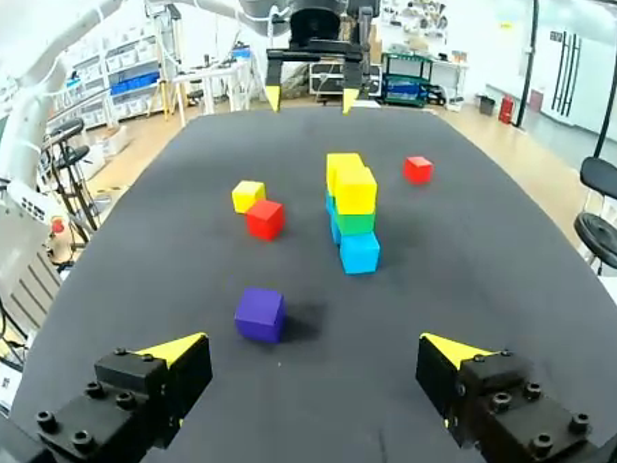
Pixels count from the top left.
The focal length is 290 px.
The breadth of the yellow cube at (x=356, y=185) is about three centimetres.
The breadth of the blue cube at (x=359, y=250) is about four centimetres.
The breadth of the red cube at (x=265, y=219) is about four centimetres.
